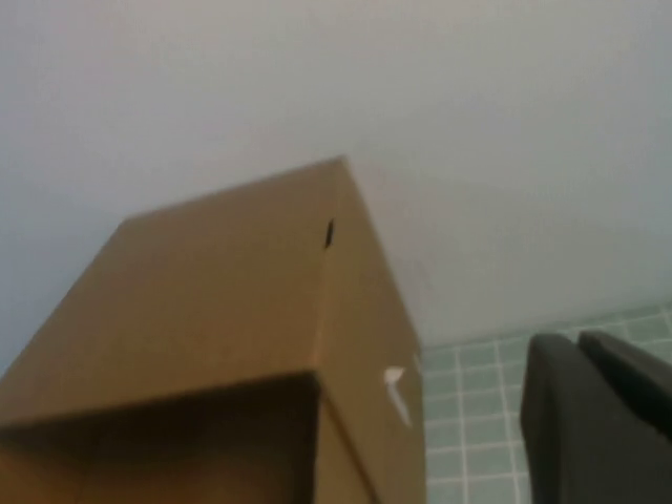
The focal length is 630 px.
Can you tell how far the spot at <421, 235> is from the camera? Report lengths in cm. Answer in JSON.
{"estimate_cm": 70}

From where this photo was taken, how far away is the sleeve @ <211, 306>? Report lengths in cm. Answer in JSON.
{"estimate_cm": 49}

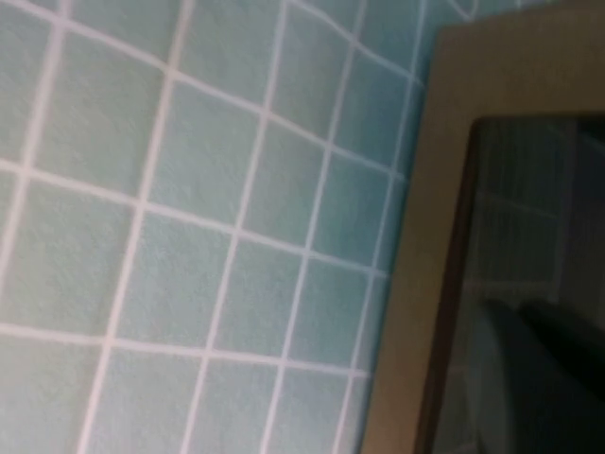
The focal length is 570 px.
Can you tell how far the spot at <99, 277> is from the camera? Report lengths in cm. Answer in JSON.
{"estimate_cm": 20}

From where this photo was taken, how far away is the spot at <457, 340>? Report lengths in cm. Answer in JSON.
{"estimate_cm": 27}

